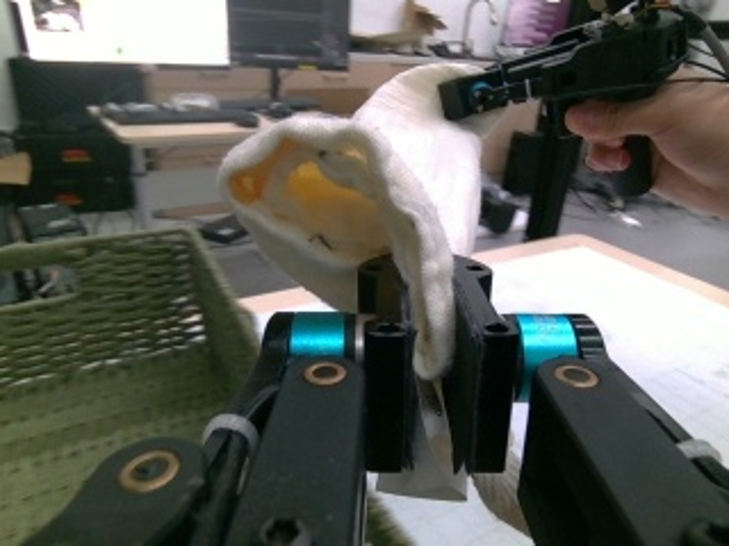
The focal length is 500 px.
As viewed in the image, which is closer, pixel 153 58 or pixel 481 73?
pixel 481 73

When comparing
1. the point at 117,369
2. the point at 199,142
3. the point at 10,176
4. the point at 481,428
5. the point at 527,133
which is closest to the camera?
the point at 481,428

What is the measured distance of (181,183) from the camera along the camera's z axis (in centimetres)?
189.2

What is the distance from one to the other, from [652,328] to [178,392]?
1.613ft

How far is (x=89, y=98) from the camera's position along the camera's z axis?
2564mm

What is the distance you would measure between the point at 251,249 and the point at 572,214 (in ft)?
6.957

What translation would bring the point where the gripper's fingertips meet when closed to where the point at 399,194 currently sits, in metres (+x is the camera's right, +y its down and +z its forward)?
(-0.004, -0.023, -0.018)

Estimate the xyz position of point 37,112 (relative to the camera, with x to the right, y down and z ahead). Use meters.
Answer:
(-1.647, -0.810, 2.498)

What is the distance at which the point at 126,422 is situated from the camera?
0.365 metres

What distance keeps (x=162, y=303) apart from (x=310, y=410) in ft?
1.281

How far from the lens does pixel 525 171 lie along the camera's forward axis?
3.208m

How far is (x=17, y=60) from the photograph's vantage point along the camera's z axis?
2406 millimetres

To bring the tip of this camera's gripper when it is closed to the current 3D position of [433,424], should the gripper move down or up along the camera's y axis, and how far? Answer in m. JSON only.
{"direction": "down", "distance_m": 0.019}

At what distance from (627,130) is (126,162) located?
2.696 m

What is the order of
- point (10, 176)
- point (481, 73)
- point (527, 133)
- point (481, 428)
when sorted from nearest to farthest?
point (481, 428) < point (481, 73) < point (10, 176) < point (527, 133)

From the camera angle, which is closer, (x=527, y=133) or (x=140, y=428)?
(x=140, y=428)

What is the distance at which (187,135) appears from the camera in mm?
1443

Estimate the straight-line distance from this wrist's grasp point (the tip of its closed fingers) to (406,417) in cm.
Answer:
3.7

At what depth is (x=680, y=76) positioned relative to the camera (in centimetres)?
27.5

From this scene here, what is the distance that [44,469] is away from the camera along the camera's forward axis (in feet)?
1.064

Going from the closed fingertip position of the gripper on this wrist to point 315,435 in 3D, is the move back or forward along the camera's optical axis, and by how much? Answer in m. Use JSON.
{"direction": "back", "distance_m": 0.056}

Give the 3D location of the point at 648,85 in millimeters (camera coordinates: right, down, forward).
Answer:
(157, -104, 269)

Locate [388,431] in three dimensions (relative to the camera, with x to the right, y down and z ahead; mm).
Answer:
(4, 26, 80)

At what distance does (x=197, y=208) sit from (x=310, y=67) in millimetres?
1084

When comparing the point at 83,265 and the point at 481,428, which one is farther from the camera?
the point at 83,265

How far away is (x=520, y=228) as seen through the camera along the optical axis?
2682 mm

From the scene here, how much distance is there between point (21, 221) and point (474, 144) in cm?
175.4
